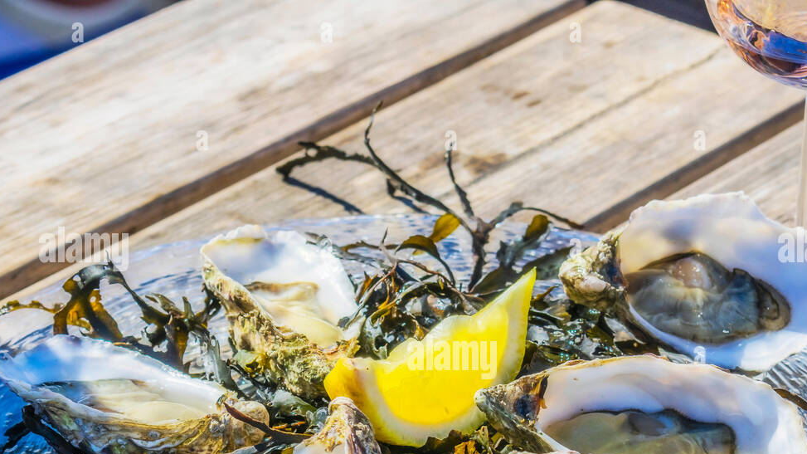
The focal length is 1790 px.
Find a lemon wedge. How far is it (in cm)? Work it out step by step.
Location: (439, 371)
Edges: (366, 414), (530, 306)
Size in the image = sqrt((530 - 366)^2 + (414 - 306)^2) = 196 px
Actual size: about 6.1 cm
Depth = focal length * actual size / size in the image = 1790 * 6.1 / 196 = 55.7 cm
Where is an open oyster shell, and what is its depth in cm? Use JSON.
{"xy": [656, 394], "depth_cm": 59.1}
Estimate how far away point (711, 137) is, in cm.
79.8
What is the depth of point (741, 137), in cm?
79.7
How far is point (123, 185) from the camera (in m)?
0.773
